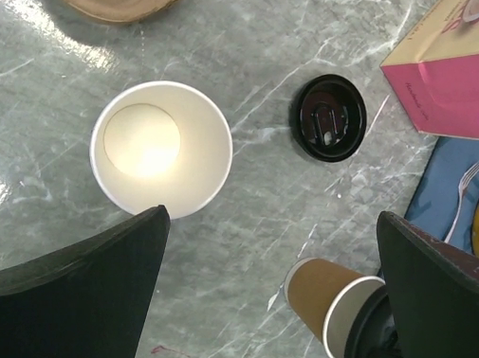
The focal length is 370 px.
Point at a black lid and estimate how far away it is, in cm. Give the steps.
Pixel: (328, 110)
Edges: (329, 75), (329, 161)
Size in pixels = 161 - 75 = 86 px
True size ≈ 8.8 cm
Distance from the camera = focal length × true size / size in pixels = 370 × 8.8 / 86 = 37.9 cm
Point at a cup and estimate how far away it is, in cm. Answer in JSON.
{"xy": [161, 142], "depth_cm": 31.8}
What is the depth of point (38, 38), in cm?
26.5
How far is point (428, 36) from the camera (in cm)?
40.5
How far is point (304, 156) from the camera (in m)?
0.401
